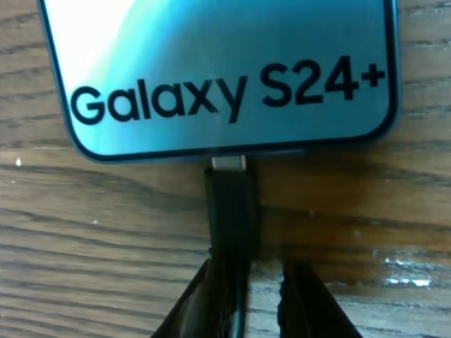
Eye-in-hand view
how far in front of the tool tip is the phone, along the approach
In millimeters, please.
11 mm
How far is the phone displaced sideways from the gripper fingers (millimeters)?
Left: 9 mm
